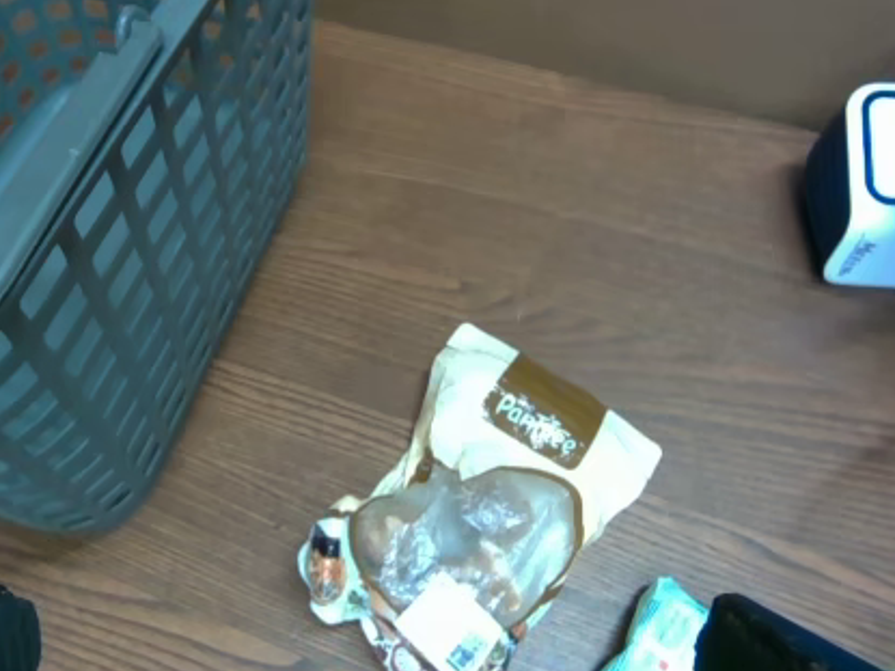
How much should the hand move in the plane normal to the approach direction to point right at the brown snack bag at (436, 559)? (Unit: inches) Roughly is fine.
Right by 2 inches and down by 7 inches

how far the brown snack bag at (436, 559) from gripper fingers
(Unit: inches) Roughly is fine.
Around 12 inches

